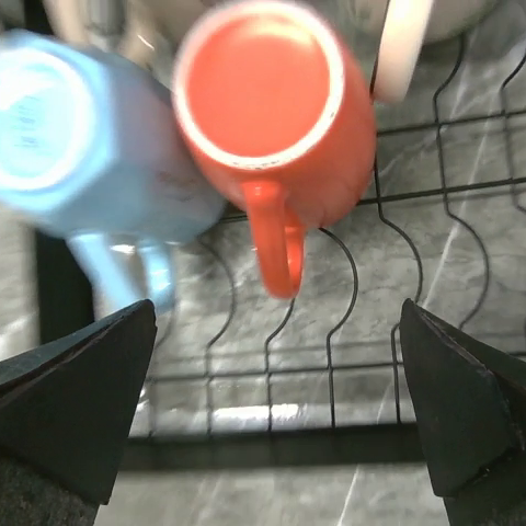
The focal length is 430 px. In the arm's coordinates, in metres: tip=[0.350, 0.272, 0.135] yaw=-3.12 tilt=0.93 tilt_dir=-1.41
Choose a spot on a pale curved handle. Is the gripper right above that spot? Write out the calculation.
Pale curved handle: pixel (407, 19)
Spot straight below the gripper: (317, 298)
Gap right in the picture ≈ 0.046 m
Gap up in the picture ≈ 0.105 m
Picture right, in the arm's axes = (cos(yaw), sin(yaw)) = (cos(-3.12), sin(-3.12)) = (-1.000, -0.022)
Picture up, in the arm's axes = (-sin(yaw), cos(yaw)) = (0.022, -1.000)
Move = gap right × picture right + gap up × picture up = 0.046 × (-1.000, -0.022) + 0.105 × (0.022, -1.000) = (-0.044, -0.106) m
Goal = tip + move = (0.350, 0.272) + (-0.044, -0.106) = (0.306, 0.166) m
Length of the move = √((-0.044)² + (-0.106)²) = 0.115 m
Lined up (within 0.02 m)? 0.115 ≥ 0.02, so no
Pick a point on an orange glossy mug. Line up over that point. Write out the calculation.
Orange glossy mug: pixel (273, 99)
Spot straight below the gripper: (317, 298)
Gap right in the picture ≈ 0.002 m
Gap up in the picture ≈ 0.071 m
Picture right, in the arm's axes = (cos(yaw), sin(yaw)) = (cos(-3.12), sin(-3.12)) = (-1.000, -0.022)
Picture up, in the arm's axes = (-sin(yaw), cos(yaw)) = (0.022, -1.000)
Move = gap right × picture right + gap up × picture up = 0.002 × (-1.000, -0.022) + 0.071 × (0.022, -1.000) = (0.000, -0.071) m
Goal = tip + move = (0.350, 0.272) + (0.000, -0.071) = (0.350, 0.201) m
Length of the move = √(0.000² + (-0.071)²) = 0.071 m
Lined up to begin with (within 0.02 m)? 0.071 ≥ 0.02, so no
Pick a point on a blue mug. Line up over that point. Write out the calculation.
Blue mug: pixel (66, 132)
Spot straight below the gripper: (317, 298)
Gap right in the picture ≈ -0.068 m
Gap up in the picture ≈ 0.061 m
Picture right, in the arm's axes = (cos(yaw), sin(yaw)) = (cos(-3.12), sin(-3.12)) = (-1.000, -0.022)
Picture up, in the arm's axes = (-sin(yaw), cos(yaw)) = (0.022, -1.000)
Move = gap right × picture right + gap up × picture up = -0.068 × (-1.000, -0.022) + 0.061 × (0.022, -1.000) = (0.069, -0.060) m
Goal = tip + move = (0.350, 0.272) + (0.069, -0.060) = (0.419, 0.212) m
Length of the move = √(0.069² + (-0.060)²) = 0.091 m
Lined up to begin with (within 0.02 m)? 0.091 ≥ 0.02, so no
